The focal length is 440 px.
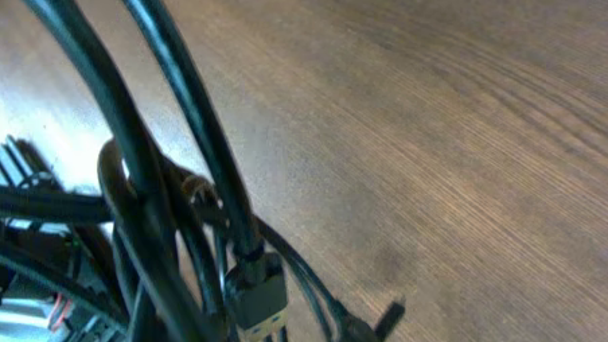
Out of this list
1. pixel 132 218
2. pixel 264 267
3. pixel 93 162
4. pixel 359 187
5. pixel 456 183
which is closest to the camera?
pixel 132 218

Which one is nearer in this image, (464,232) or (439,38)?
(464,232)

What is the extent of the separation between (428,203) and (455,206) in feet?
0.06

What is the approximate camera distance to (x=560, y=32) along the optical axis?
329mm

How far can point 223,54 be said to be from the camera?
1.448 feet

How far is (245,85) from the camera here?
1.380ft

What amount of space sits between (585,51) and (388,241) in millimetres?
195

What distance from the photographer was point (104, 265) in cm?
41.5

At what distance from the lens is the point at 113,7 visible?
0.53 meters

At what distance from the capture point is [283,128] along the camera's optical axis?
392 millimetres

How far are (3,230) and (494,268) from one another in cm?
36.5

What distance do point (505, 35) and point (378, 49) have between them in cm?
9.8

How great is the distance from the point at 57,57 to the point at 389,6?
1.380 ft

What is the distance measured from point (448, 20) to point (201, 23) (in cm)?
25.3

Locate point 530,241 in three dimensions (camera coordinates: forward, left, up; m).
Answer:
(0.298, -0.152, -0.047)

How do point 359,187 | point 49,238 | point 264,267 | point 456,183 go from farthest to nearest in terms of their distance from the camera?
point 49,238 > point 359,187 > point 456,183 > point 264,267

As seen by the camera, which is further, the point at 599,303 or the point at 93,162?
the point at 93,162

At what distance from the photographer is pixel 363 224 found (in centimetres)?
34.2

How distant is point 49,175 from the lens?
485 millimetres

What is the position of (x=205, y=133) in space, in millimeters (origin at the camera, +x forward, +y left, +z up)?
(86, 20, 7)

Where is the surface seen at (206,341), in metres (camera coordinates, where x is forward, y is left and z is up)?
(0.079, 0.018, -0.031)

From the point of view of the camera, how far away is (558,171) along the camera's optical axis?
304mm
